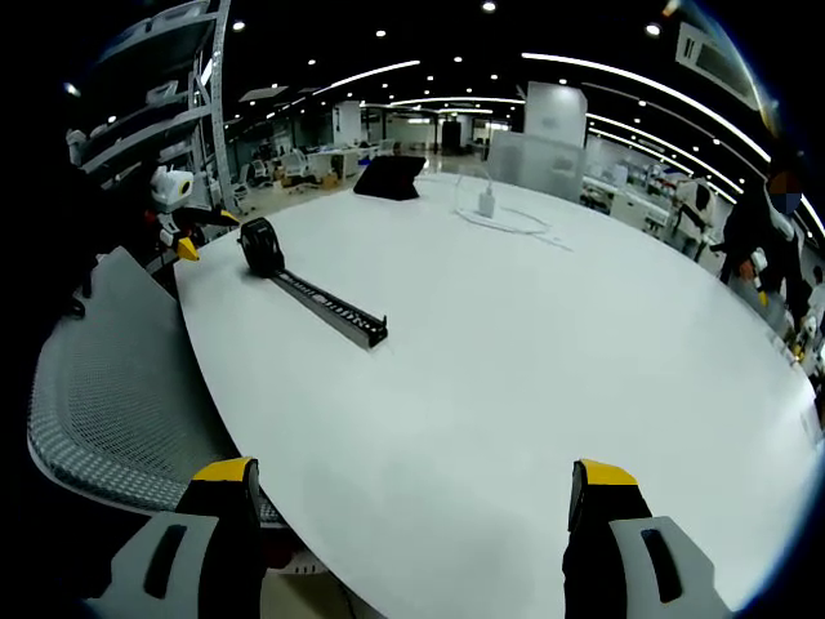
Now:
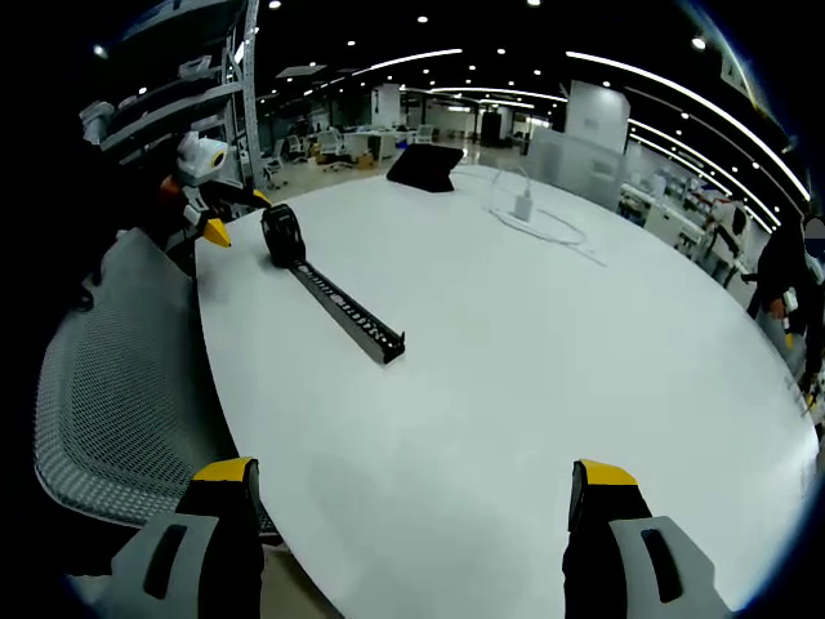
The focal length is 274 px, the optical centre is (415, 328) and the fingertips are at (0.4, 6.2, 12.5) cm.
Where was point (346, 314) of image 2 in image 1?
[329, 309]
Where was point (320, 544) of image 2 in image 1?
[329, 543]
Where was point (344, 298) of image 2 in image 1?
[326, 297]
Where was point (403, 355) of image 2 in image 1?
[387, 339]
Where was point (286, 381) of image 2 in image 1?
[277, 374]
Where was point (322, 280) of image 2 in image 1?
[303, 284]
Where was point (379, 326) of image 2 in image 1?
[362, 315]
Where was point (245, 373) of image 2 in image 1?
[236, 371]
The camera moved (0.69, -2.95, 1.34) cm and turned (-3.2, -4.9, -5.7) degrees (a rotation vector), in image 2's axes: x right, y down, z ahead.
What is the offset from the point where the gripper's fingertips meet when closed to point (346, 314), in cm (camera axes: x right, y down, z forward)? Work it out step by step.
Match in image 1: (329, 309)
Lens distortion: small
Corrected for the turn = (329, 309) rotated by (3.2, 4.9, 5.7) degrees = (357, 287)
Shift in y = 287 - 314 = -27 px
Pixels from centre = 287 - 328 = -41 px
Depth = (focal length * move down - pixels from centre * move ahead) / shift = (274 * (-2.95) - (-41) * 1.34) / (-27) = (-808.3 - (-54.94)) / (-27) = -753.36 / (-27) = 27.9 cm
Right of the camera ~ -7.2 cm
Down from the camera ~ -1.5 cm
From the fingertips = (right, down, depth) - fingertips = (-7.2, -1.5, 27.9) - (0.4, 6.2, 12.5) = (-7.6, -7.7, 15.4) cm
Is that point where the fingertips would close? no
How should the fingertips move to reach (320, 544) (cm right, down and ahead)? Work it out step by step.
Match in image 1: (329, 543)
Lens distortion: too large to triangulate
Estimated depth ~ 13.1 cm
Right of the camera ~ -6.3 cm
Down from the camera ~ 14.4 cm
From the fingertips = (right, down, depth) - fingertips = (-6.3, 14.4, 13.1) - (0.4, 6.2, 12.5) = (-6.7, 8.2, 0.6) cm
Is that point where the fingertips would close? no
